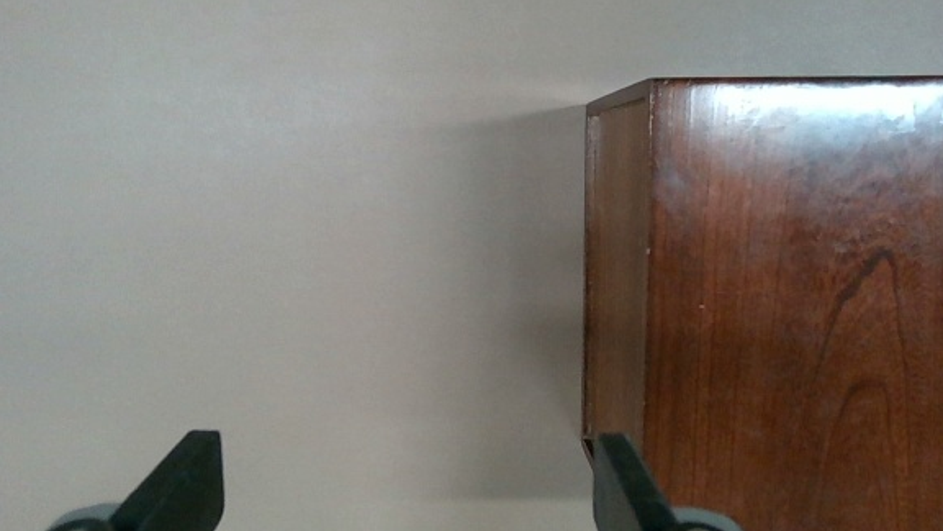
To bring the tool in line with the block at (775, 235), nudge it right.
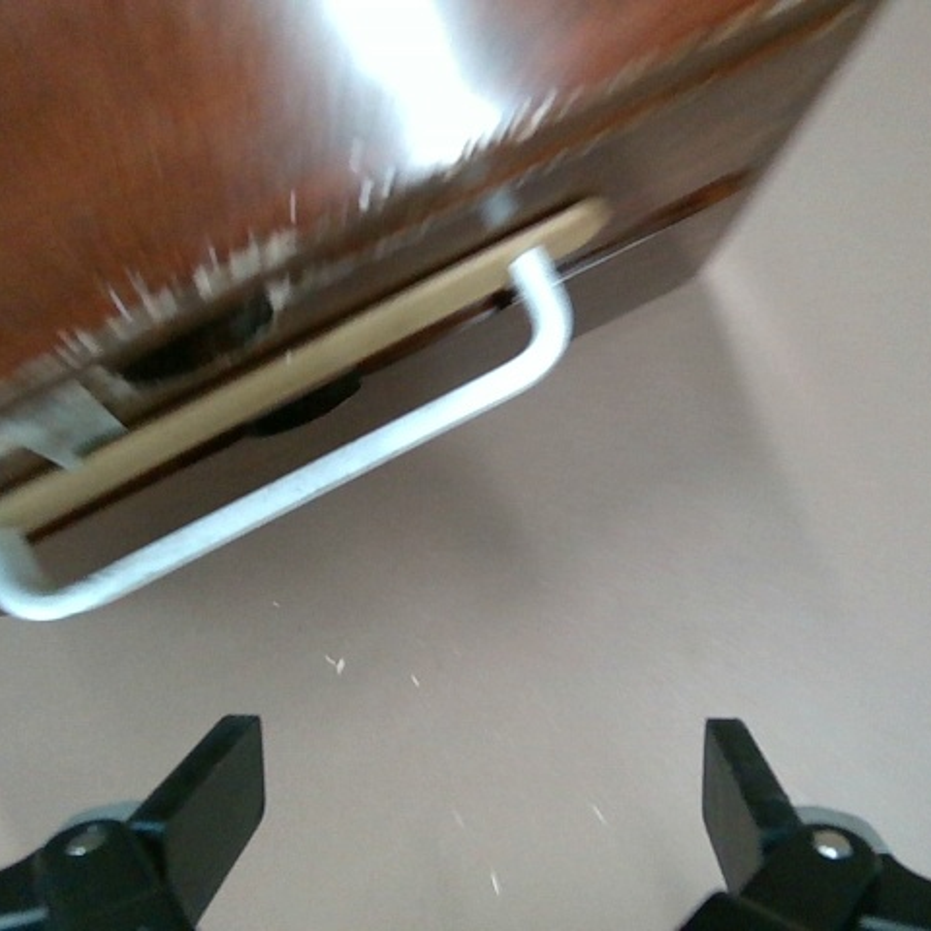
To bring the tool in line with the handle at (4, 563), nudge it left.
